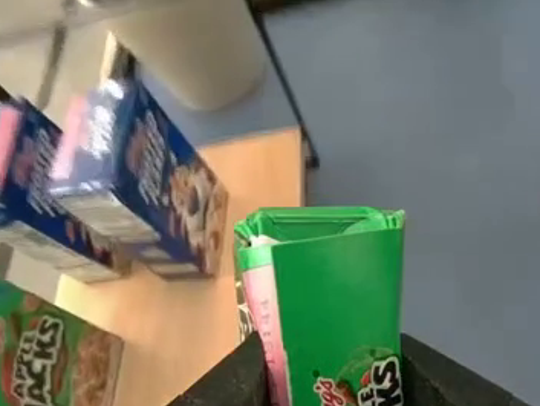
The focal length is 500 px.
Q1. For the blue box at (132, 180) to end up at the green cereal box at (5, 368), does it shift right or left?
A1. left

Q2. With the green cereal box at (5, 368) as the fixed target, is the blue box at (132, 180) moved down or up in the image?
A2. down

